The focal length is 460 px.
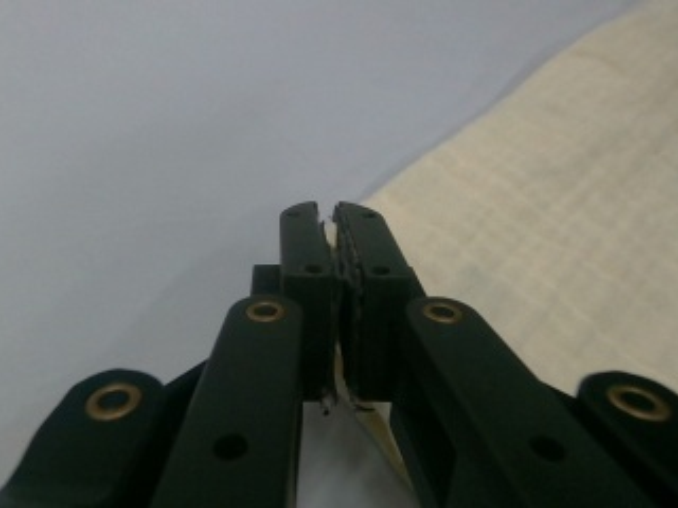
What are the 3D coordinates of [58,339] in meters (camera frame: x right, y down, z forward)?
(-0.067, 0.020, 0.103)

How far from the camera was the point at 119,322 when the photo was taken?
107mm

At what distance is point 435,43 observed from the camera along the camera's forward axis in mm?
169

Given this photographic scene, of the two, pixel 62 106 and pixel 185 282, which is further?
pixel 62 106

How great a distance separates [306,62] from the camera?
0.157 metres

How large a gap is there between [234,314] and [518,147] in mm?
111

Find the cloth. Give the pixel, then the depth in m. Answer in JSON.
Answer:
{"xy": [590, 212], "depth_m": 0.128}

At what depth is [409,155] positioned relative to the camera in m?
0.144

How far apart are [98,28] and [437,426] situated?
0.550 ft

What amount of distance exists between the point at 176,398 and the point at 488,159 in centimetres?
11.1

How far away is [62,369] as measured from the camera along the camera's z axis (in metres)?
0.100

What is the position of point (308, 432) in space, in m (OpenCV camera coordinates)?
(-0.007, 0.040, 0.102)

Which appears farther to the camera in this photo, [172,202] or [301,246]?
[172,202]

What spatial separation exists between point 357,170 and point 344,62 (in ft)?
0.151

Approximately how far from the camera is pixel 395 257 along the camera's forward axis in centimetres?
8.6

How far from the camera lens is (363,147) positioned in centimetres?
14.4

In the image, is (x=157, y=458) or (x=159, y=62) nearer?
(x=157, y=458)

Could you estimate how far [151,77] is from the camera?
5.75 inches
